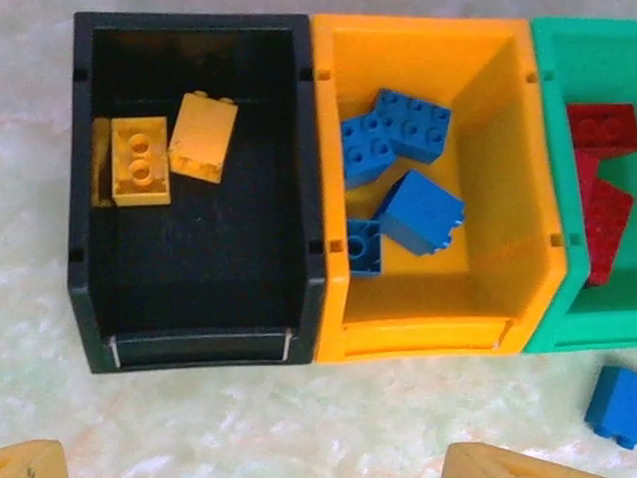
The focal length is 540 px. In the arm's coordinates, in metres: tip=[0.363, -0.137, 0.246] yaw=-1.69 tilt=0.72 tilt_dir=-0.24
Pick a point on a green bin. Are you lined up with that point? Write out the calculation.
Green bin: at (632, 41)
Spot straight below the gripper: (216, 395)
Gap right in the image ~ 0.225 m
Gap up in the image ~ 0.196 m
Image right, in the arm's axes = (cos(yaw), sin(yaw)) = (cos(-1.69), sin(-1.69)) = (-0.119, -0.993)
Image up, in the arm's axes = (-sin(yaw), cos(yaw)) = (0.993, -0.119)
Move = gap right * image right + gap up * image up = 0.225 * (-0.119, -0.993) + 0.196 * (0.993, -0.119) = (0.168, -0.247) m
New position = tip + move = (0.363, -0.137) + (0.168, -0.247) = (0.531, -0.384) m
Distance to move = sqrt(0.168**2 + (-0.247)**2) = 0.299 m
Lined up (within 0.02 m)? 0.299 >= 0.02, so no
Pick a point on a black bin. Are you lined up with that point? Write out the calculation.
Black bin: at (92, 185)
Spot straight below the gripper: (216, 395)
Gap right in the image ~ -0.064 m
Gap up in the image ~ 0.100 m
Image right, in the arm's axes = (cos(yaw), sin(yaw)) = (cos(-1.69), sin(-1.69)) = (-0.119, -0.993)
Image up, in the arm's axes = (-sin(yaw), cos(yaw)) = (0.993, -0.119)
Move = gap right * image right + gap up * image up = -0.064 * (-0.119, -0.993) + 0.100 * (0.993, -0.119) = (0.107, 0.052) m
New position = tip + move = (0.363, -0.137) + (0.107, 0.052) = (0.470, -0.085) m
Distance to move = sqrt(0.107**2 + 0.052**2) = 0.119 m
Lined up (within 0.02 m)? 0.119 >= 0.02, so no
